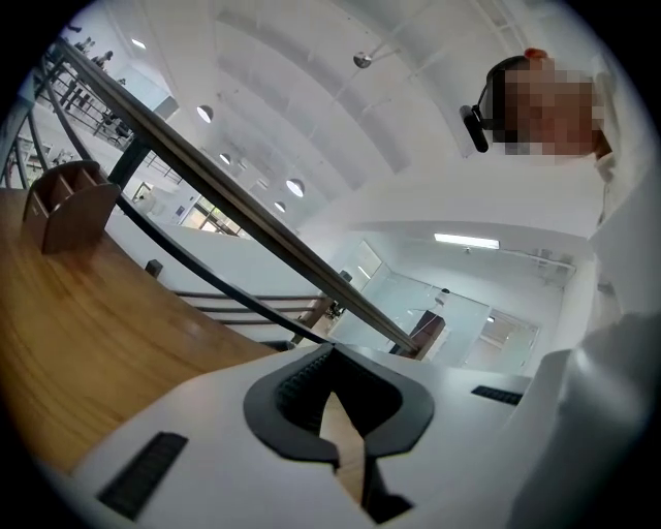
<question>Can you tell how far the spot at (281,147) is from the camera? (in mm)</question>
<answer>3684 millimetres</answer>
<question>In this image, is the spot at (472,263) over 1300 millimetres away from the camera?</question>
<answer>yes</answer>
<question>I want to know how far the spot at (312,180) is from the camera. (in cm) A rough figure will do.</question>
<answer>427 centimetres</answer>
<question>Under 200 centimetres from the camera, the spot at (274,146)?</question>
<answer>no</answer>
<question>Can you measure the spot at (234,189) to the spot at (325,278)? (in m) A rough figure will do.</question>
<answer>0.37 metres</answer>
